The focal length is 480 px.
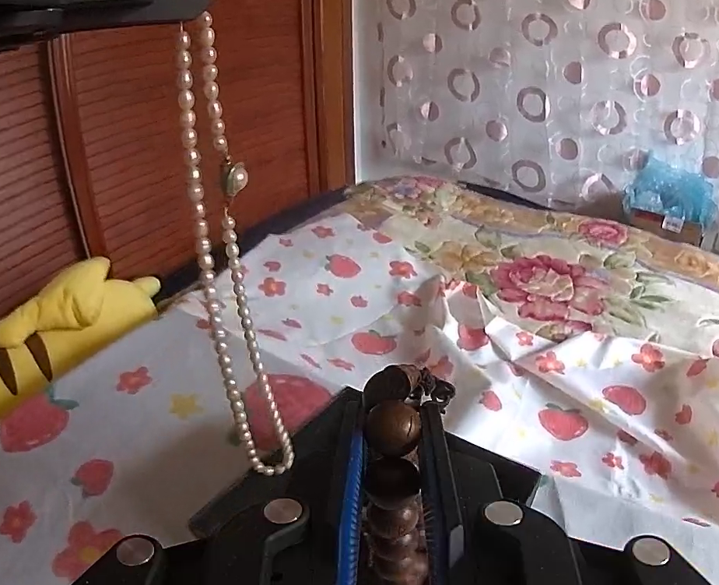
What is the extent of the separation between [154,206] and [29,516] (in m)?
0.805

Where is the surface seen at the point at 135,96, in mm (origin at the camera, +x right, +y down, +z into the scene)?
(-453, -391, 830)

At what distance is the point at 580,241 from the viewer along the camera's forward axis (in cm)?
115.3

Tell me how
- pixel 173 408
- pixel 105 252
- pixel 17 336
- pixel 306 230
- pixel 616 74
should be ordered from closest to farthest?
pixel 173 408
pixel 17 336
pixel 105 252
pixel 306 230
pixel 616 74

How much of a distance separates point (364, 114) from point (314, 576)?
2383mm

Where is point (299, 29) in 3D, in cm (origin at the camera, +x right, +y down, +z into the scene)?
(-17.0, -70.0, 113.7)

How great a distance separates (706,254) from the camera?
101.5 cm

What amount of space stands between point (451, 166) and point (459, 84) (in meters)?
0.390

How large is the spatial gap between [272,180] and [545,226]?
74.5 centimetres

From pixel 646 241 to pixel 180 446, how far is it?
1.215 metres

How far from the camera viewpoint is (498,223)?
125.4 cm

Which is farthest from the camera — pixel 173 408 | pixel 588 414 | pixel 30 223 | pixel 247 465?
pixel 30 223

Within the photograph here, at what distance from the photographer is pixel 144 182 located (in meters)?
0.915

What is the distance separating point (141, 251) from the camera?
37.57 inches

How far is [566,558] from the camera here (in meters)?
0.062

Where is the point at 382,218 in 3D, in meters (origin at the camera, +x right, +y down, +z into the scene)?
(0.058, -0.189, 1.217)

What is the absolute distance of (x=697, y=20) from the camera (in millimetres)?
1233

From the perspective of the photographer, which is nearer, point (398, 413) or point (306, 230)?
point (398, 413)

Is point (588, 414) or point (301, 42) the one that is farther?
point (301, 42)

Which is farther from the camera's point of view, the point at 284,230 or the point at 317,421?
the point at 284,230

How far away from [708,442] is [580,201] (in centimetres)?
152.5

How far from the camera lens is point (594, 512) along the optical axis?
9.74 inches

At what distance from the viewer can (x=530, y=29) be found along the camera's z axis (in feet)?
5.364
